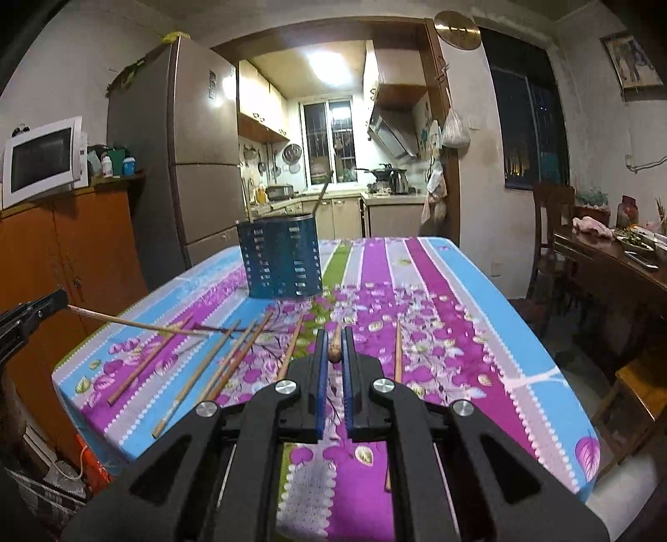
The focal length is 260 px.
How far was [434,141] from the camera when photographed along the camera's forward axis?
1.406 metres

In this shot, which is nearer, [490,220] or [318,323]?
[318,323]

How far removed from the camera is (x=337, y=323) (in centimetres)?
35.9

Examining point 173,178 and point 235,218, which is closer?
point 173,178

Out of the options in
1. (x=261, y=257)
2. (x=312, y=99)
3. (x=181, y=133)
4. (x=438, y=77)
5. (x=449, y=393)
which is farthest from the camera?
(x=312, y=99)

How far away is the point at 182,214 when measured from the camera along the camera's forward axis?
91.0 cm

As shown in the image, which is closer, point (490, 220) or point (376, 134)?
point (490, 220)

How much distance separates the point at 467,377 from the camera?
0.227 m

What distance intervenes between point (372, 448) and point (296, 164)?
3.734 meters

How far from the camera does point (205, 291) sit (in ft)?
1.699

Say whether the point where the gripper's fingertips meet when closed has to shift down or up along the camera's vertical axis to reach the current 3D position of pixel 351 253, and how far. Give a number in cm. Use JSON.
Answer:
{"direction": "up", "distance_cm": 9.5}

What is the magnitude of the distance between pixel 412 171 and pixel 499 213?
1256 mm

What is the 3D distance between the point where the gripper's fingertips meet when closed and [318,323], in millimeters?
238

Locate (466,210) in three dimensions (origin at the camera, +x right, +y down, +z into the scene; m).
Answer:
(0.823, -0.410, 1.421)

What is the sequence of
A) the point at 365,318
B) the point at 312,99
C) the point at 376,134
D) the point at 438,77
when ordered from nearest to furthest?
1. the point at 365,318
2. the point at 438,77
3. the point at 376,134
4. the point at 312,99

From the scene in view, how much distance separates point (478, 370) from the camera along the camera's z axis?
0.760ft

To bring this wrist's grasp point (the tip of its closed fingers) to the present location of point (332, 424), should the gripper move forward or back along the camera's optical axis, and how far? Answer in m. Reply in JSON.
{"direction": "forward", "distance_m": 0.069}

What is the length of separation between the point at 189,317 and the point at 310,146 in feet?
11.854

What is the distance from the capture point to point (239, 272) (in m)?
0.620

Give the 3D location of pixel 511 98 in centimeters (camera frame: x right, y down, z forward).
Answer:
(126.3, -127.0, 116.2)

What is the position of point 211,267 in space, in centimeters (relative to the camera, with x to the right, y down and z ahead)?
(-35.8, -2.2, 67.9)

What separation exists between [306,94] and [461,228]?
302.6cm

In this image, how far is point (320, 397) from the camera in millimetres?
81

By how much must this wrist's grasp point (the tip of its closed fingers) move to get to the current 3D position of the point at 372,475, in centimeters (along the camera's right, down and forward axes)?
(2.6, 11.2, 1.7)

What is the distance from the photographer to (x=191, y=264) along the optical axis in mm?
978

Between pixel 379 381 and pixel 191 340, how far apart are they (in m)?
0.352

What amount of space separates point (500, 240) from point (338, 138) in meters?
2.829
